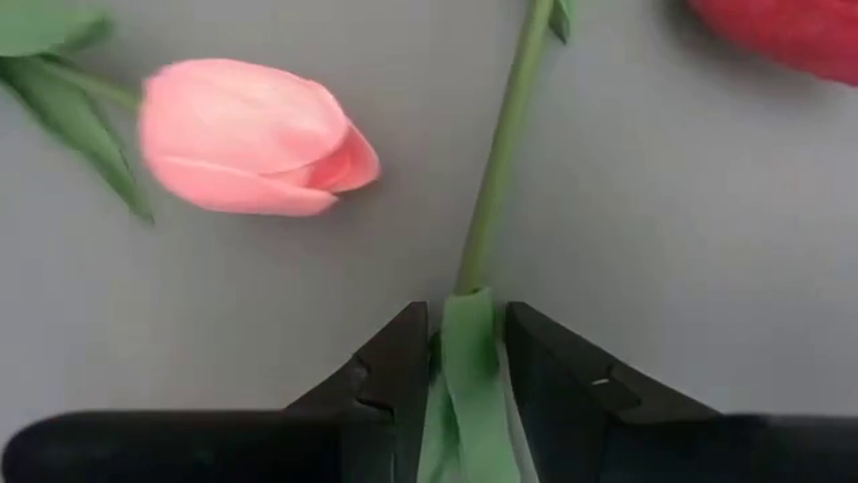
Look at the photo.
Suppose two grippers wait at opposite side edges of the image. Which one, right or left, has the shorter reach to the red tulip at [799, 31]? Right
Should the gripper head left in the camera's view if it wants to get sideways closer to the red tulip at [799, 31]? No
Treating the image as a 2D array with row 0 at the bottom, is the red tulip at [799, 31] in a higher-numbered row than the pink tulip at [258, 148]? Yes
